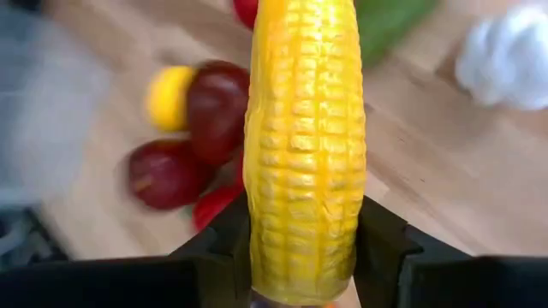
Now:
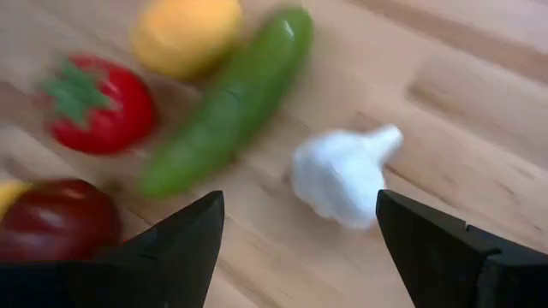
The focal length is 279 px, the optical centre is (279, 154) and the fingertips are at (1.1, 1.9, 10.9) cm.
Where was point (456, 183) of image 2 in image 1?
out of view
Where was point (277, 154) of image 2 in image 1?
[429, 46]
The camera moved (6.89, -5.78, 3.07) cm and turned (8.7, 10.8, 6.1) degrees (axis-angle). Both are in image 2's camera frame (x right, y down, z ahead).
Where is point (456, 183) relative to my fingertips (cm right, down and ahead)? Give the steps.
In image 1: out of view, so can't triangulate
Estimated depth: about 18.0 cm
Right of the camera: about 11.6 cm
Down from the camera: about 1.9 cm
From the fingertips = (right, down, depth) - fingertips = (11.6, 1.9, 18.0) - (1.1, 1.9, 10.9) = (10.5, 0.0, 7.1) cm
Would closing now pinch that exact spot? no
